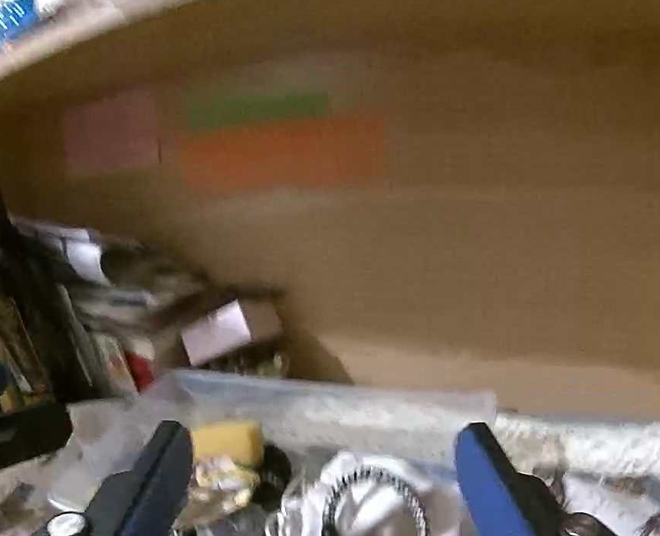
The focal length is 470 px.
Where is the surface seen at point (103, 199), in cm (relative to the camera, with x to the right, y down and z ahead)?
(-26.2, -8.5, 50.5)

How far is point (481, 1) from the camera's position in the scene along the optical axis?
23.4 cm

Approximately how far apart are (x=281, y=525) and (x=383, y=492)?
5.7cm

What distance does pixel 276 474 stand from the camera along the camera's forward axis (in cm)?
30.3

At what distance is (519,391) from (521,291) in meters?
0.10

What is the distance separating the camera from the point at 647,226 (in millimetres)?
337

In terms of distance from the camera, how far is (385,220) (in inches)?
16.35

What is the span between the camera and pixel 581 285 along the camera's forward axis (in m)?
0.37

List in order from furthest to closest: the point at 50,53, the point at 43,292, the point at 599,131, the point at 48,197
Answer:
1. the point at 48,197
2. the point at 43,292
3. the point at 599,131
4. the point at 50,53

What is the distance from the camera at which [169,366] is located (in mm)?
426

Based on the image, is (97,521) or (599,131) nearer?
(97,521)

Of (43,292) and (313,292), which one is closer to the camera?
(43,292)

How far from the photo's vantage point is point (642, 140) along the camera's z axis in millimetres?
318

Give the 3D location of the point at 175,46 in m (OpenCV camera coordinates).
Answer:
(-0.108, -0.160, 0.298)

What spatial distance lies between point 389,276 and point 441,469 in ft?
0.58

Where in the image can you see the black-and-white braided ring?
(375, 526)

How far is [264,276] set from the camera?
470mm

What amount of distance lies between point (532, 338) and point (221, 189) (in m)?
0.33
